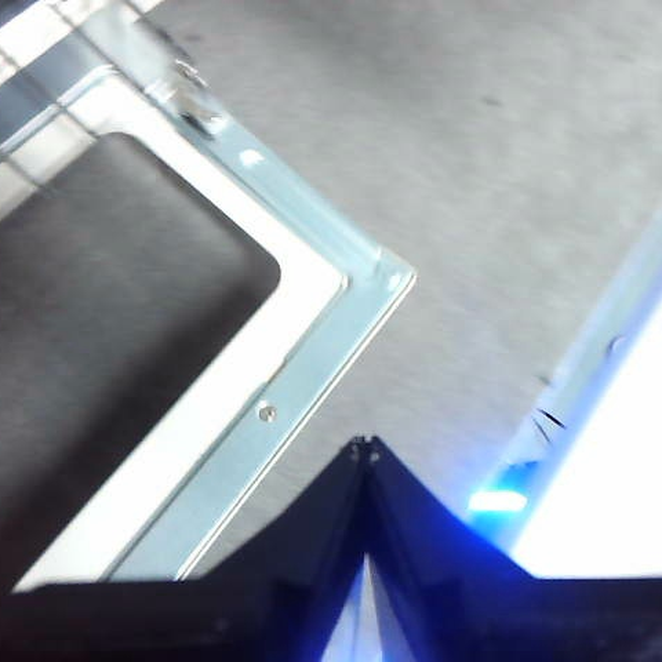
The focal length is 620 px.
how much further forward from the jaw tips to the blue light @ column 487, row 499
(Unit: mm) 165 millimetres
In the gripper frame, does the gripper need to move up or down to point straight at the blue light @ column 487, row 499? down
